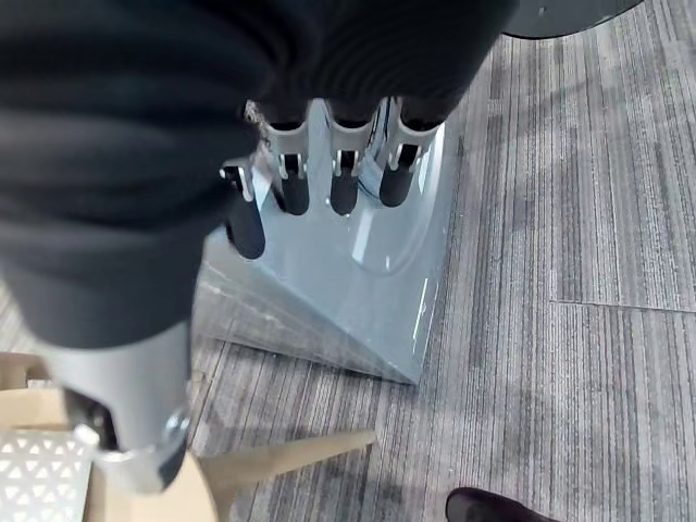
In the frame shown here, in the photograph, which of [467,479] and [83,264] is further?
[467,479]

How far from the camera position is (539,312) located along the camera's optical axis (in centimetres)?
63.5

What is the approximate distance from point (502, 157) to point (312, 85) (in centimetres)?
83.7

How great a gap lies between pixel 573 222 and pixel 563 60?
44.9 centimetres

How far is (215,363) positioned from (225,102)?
844 millimetres

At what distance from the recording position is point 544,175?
28.76 inches

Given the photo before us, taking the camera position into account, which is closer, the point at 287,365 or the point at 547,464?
the point at 547,464

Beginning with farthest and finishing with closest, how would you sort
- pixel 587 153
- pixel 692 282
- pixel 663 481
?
pixel 587 153, pixel 692 282, pixel 663 481

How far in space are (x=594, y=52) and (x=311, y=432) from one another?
107.7cm

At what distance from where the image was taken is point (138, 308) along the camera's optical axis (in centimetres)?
5.7

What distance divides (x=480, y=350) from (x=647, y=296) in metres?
0.295

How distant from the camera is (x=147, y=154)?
0.047m

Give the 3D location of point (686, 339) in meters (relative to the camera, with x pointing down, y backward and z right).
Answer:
(0.097, -0.554, 0.567)

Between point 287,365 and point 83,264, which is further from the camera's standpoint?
point 287,365

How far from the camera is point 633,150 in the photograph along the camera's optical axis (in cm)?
68.9

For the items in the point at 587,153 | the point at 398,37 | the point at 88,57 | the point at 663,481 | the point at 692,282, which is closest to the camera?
the point at 88,57

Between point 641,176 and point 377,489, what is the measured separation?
2.563ft

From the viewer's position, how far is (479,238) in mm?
723

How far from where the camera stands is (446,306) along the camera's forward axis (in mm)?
691

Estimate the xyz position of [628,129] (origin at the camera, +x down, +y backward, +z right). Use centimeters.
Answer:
(-31.4, -70.8, 59.9)

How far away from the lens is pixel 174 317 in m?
0.065

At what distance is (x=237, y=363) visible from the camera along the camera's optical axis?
0.797 metres

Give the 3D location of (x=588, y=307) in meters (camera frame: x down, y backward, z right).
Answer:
(0.048, -0.615, 0.447)
